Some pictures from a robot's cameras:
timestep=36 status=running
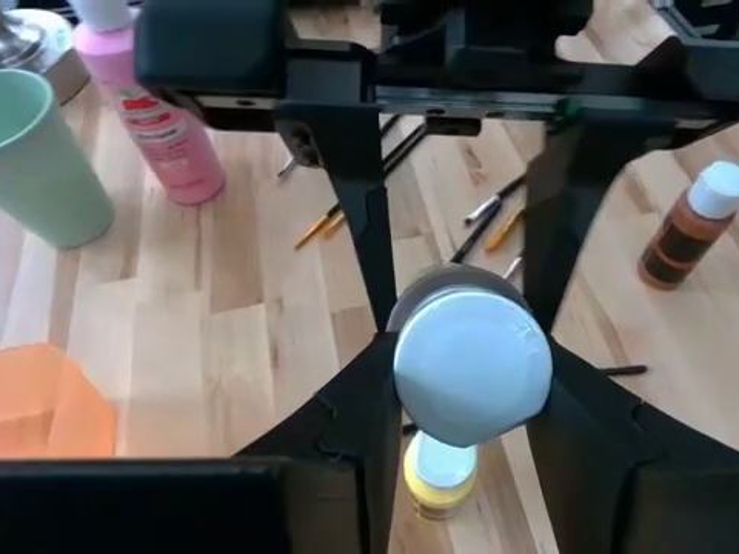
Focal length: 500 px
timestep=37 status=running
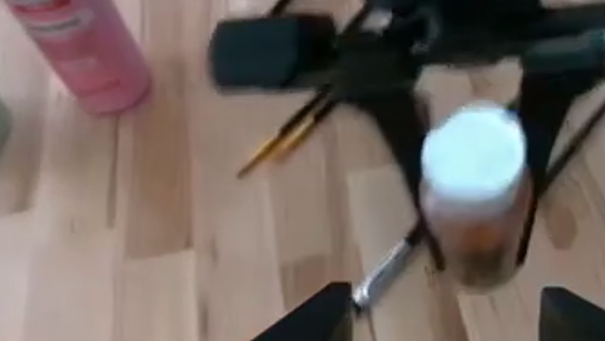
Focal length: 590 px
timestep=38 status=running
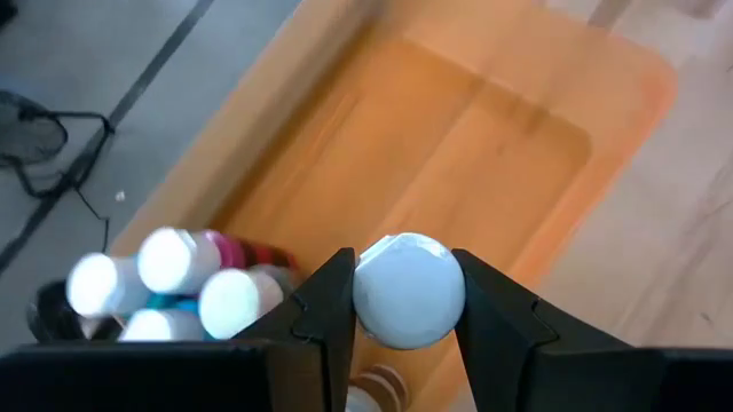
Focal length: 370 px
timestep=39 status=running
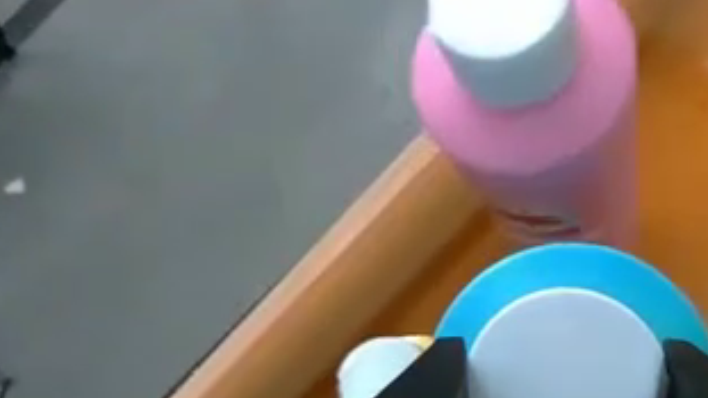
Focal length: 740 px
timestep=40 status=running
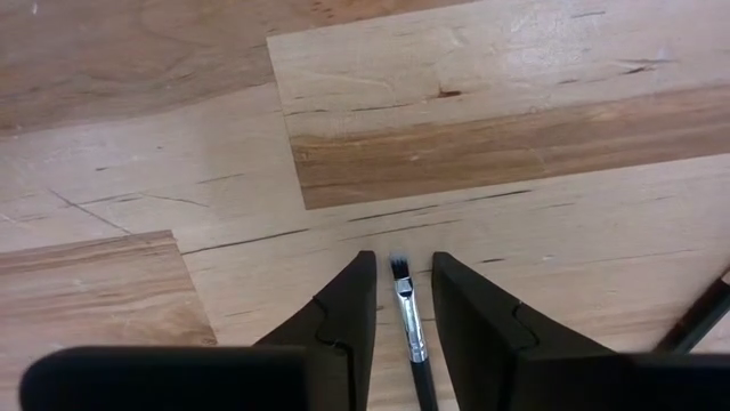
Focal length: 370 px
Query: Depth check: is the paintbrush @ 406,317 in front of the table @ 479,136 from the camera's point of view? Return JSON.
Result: {"estimate": false}
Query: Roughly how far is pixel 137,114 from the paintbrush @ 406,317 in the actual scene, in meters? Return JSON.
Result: {"estimate_m": 0.085}
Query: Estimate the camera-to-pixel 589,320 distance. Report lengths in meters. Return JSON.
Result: {"estimate_m": 0.108}
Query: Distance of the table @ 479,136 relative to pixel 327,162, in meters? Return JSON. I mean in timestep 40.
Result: {"estimate_m": 0.035}
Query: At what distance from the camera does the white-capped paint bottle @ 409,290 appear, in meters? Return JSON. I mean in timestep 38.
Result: {"estimate_m": 0.087}
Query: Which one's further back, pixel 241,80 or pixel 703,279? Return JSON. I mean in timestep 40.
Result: {"estimate": "pixel 703,279"}
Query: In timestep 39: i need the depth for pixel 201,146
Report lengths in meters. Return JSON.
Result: {"estimate_m": 1.422}
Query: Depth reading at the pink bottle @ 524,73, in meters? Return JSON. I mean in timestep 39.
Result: {"estimate_m": 0.134}
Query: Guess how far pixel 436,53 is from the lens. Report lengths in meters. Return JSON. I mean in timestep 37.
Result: {"estimate_m": 0.216}
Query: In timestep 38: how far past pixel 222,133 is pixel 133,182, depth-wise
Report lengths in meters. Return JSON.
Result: {"estimate_m": 1.185}
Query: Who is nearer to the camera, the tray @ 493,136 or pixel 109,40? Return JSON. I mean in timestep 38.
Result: {"estimate": "tray @ 493,136"}
